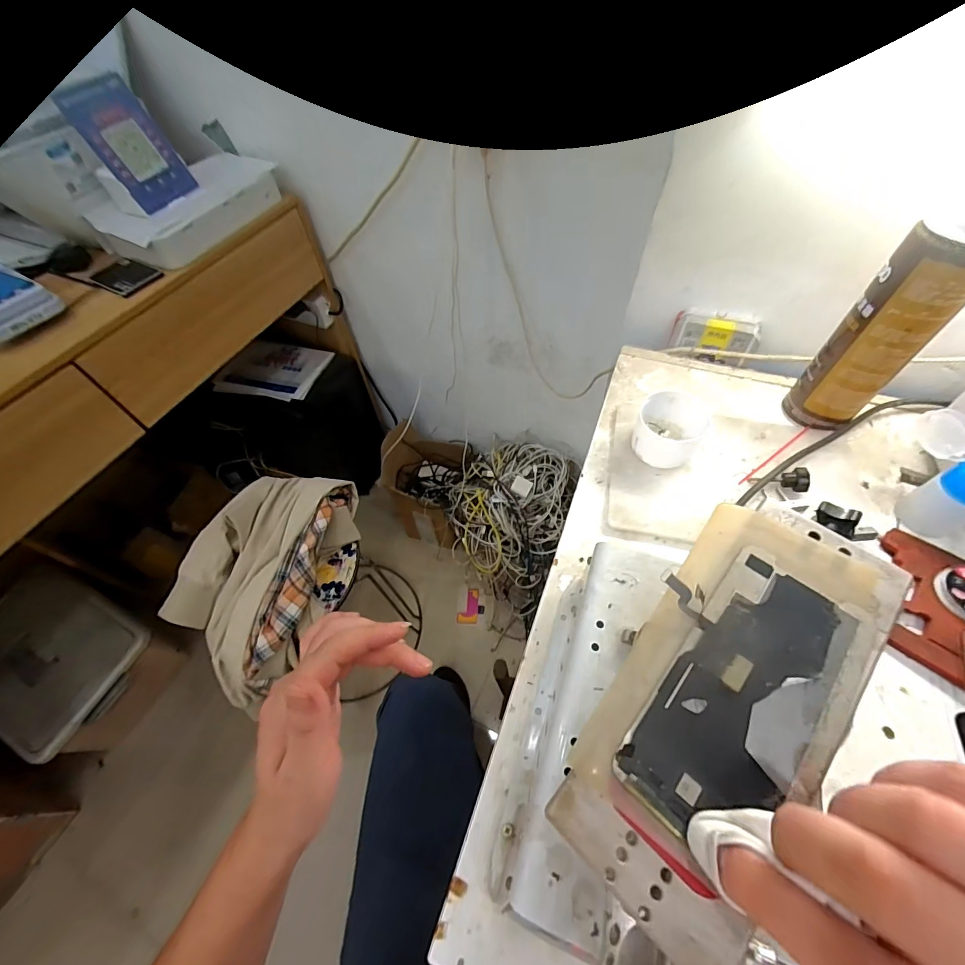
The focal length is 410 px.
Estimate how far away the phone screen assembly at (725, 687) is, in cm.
18.9
